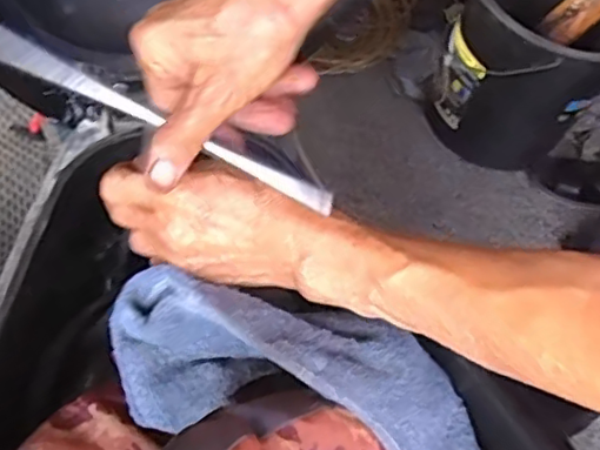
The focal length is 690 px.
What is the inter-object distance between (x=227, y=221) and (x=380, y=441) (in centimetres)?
13.3

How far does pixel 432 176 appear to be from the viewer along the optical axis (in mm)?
1361

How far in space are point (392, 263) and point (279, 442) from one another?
96 millimetres

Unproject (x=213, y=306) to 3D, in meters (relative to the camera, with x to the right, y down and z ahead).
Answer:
(-0.049, 0.043, 0.386)

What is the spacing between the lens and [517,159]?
4.639 ft

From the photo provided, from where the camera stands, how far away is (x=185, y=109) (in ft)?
1.065

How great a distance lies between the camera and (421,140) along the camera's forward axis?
1.392m

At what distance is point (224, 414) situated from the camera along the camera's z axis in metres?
0.323

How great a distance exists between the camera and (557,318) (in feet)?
0.955

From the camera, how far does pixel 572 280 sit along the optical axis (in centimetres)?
29.8

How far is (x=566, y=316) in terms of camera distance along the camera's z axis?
29.0cm

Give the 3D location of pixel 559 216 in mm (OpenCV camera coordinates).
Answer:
(484, -25, 1385)

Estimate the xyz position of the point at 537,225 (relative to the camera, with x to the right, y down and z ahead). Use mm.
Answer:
(439, -9, 1374)

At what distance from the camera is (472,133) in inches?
53.45

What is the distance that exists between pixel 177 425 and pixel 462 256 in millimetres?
181
